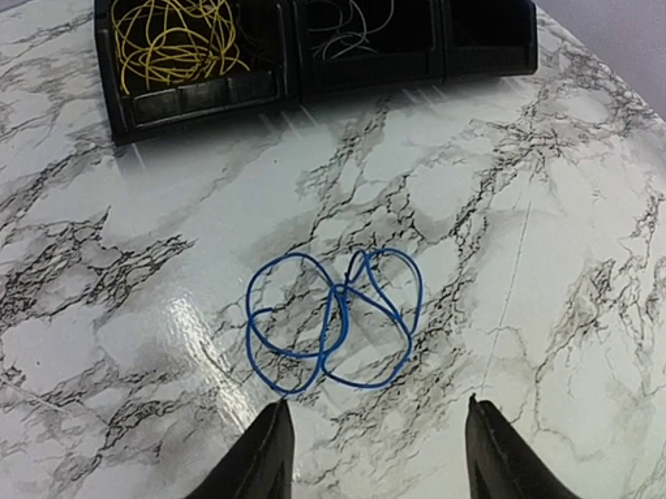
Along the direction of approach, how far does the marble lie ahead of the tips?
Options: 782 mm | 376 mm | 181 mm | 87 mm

181 mm

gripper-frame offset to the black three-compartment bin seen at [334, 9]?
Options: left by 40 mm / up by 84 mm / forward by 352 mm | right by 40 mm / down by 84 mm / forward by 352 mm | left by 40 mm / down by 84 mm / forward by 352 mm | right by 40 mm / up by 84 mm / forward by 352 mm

left by 40 mm / up by 84 mm / forward by 352 mm

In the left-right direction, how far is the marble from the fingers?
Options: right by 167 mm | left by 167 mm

right by 167 mm

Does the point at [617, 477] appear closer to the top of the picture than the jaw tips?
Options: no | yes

no

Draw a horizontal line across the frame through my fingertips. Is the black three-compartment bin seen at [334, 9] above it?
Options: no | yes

yes

